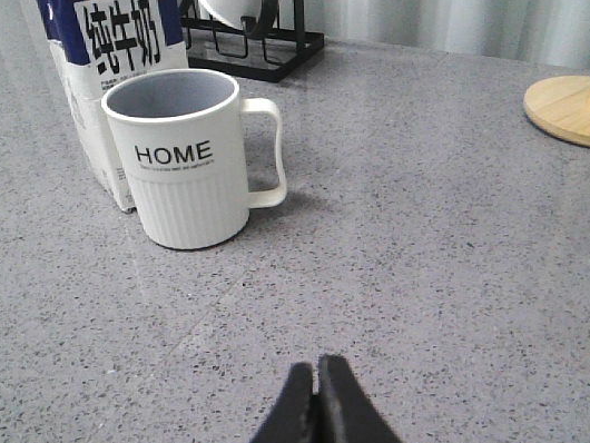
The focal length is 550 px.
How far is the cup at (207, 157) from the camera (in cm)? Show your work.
Real span ≈ 11.3 cm
Edge pixels: (177, 69), (233, 235)
Span in the image = √((233 − 177)² + (235 − 69)²) = 175 px
Distance from the camera = focal length × real span / span in the image = 550 × 11.3 / 175 = 35.5 cm
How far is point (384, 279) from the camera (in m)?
0.347
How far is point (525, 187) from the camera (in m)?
0.433
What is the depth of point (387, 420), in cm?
26.6
